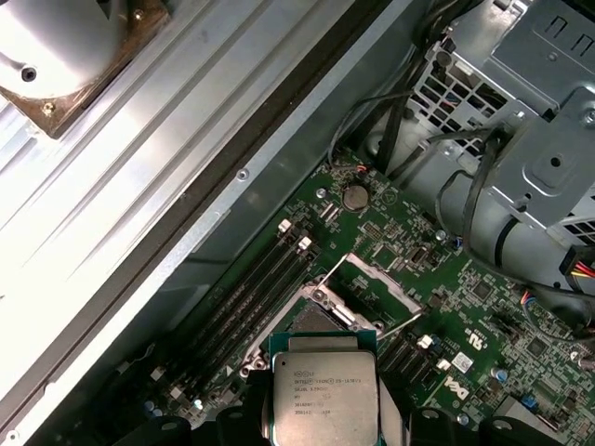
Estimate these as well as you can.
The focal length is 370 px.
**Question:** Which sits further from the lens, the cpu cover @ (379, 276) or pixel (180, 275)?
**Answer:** I think the cpu cover @ (379, 276).

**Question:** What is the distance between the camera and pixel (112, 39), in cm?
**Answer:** Maybe 32.0 cm.

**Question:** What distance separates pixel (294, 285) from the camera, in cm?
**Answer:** Roughly 29.2 cm from the viewpoint.

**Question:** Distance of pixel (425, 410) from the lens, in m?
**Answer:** About 0.110 m.

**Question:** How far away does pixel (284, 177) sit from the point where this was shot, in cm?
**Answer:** Estimated at 25.0 cm.

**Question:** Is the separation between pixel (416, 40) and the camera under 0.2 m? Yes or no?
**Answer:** No.

